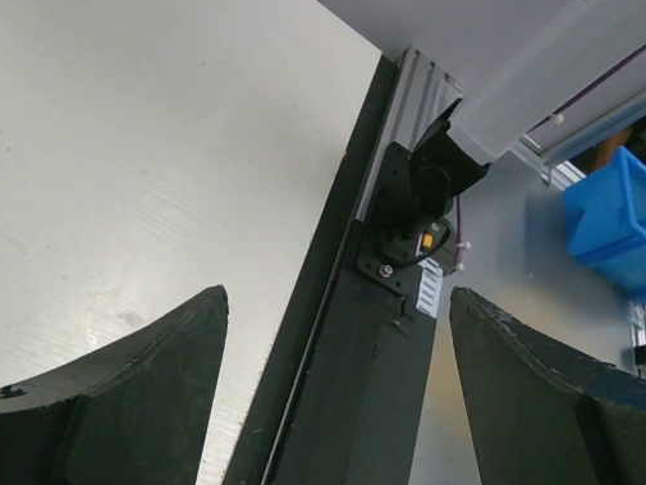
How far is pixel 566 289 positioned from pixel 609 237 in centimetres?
9.6

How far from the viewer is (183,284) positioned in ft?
1.396

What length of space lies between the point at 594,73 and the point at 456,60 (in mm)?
409

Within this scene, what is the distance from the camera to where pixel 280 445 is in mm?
416

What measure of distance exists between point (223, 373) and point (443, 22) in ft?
1.882

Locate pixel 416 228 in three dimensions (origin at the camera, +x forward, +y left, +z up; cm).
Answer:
(54.7, -10.2, 1.5)

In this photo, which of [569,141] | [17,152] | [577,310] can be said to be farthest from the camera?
[569,141]

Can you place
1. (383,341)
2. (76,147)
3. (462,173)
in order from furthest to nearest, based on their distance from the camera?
(383,341) > (462,173) > (76,147)

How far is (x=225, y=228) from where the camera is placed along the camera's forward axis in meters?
0.468

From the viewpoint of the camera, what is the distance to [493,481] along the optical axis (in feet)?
0.354

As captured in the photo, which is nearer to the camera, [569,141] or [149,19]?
[149,19]

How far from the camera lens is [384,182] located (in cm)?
58.8

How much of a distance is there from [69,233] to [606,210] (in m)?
0.690

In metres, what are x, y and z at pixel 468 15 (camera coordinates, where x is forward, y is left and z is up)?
(0.692, -0.205, 0.318)

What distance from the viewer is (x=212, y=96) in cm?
52.0

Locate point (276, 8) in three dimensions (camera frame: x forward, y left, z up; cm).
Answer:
(62.7, 5.8, 29.3)

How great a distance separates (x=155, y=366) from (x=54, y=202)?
0.354m

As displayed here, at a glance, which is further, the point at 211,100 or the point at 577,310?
the point at 577,310

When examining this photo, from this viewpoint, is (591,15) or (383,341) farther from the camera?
(383,341)

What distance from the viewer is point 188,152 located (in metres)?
0.479

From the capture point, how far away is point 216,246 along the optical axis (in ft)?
1.496

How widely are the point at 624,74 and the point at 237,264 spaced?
612mm

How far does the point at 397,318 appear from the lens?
1.718ft
